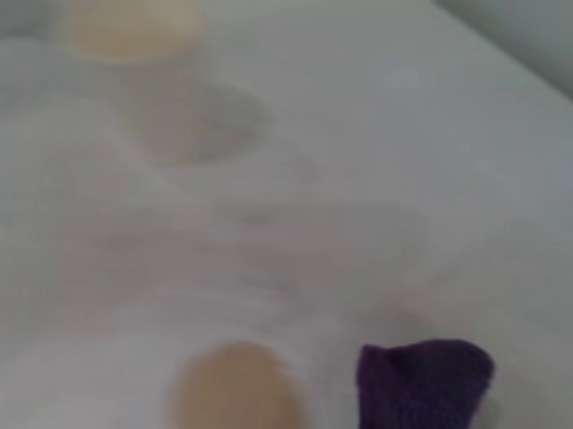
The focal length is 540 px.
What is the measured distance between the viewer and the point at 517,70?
42.3cm

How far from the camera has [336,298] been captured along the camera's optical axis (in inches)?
12.40

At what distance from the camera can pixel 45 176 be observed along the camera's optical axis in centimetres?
36.5

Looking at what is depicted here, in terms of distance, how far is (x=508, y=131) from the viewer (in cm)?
38.7

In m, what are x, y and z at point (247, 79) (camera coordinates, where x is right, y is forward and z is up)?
(-0.035, 0.418, 0.105)

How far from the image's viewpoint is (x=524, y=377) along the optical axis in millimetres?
290

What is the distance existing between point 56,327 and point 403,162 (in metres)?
0.240

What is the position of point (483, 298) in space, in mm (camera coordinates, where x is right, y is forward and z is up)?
(110, 314, -47)

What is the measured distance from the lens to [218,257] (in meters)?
0.331

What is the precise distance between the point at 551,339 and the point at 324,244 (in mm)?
137

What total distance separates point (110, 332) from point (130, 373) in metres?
0.027

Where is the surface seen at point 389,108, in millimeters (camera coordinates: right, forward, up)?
(71, 399, 79)

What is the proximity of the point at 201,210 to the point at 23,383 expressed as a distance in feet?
0.456

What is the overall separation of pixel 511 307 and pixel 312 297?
11.3 centimetres

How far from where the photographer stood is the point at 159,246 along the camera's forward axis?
33.6 cm

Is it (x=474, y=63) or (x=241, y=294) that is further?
(x=474, y=63)

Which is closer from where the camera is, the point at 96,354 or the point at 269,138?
the point at 96,354

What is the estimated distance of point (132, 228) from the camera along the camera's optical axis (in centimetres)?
34.3

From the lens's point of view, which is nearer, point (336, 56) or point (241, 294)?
point (241, 294)

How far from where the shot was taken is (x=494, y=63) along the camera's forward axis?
1.400ft

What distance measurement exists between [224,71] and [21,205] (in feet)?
0.576
